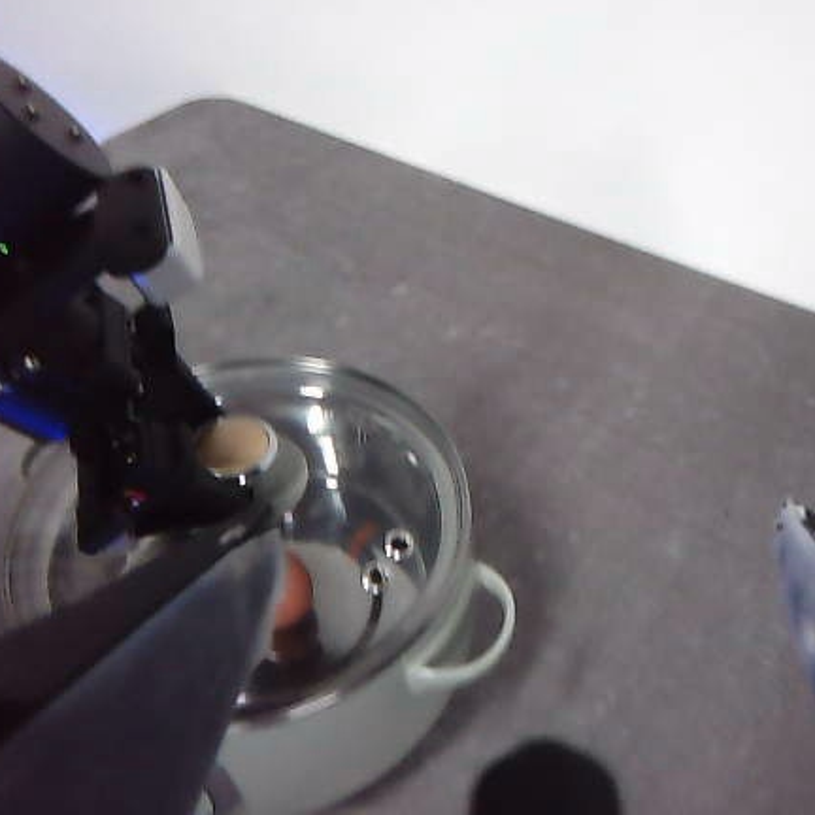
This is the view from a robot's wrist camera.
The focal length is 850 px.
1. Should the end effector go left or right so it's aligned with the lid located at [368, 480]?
left
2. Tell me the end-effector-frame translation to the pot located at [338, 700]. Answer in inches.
left by 3.5 inches / down by 8.6 inches / forward by 7.7 inches
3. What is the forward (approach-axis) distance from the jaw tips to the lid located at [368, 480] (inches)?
roughly 14.6 inches
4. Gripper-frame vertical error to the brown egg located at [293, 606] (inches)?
down by 9.6 inches
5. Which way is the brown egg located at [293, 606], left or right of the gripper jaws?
left
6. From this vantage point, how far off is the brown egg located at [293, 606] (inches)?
roughly 19.6 inches
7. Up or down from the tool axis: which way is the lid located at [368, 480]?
down
